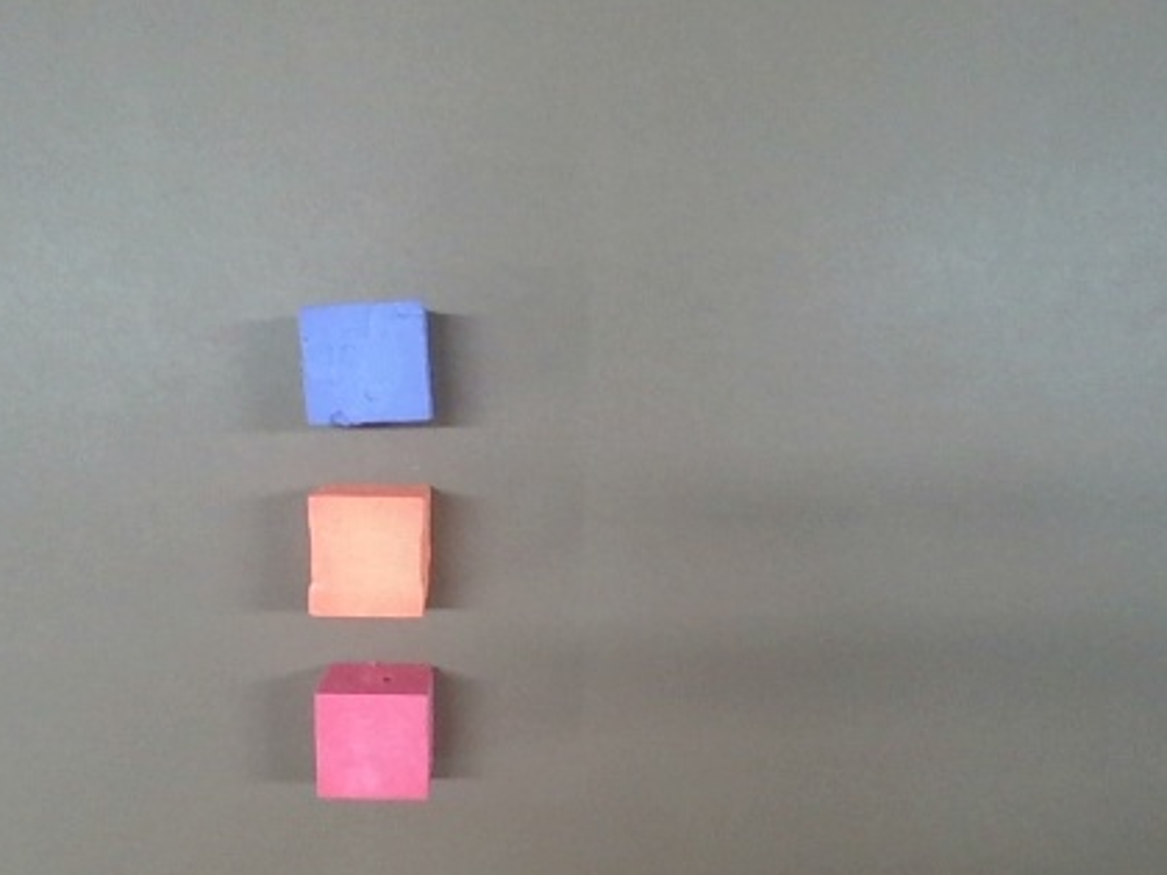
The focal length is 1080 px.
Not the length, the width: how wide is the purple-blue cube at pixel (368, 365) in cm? 6.5 cm
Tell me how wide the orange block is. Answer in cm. 6.3 cm
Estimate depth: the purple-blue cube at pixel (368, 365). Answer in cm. 53.6 cm
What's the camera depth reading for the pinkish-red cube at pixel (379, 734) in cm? 57.2 cm
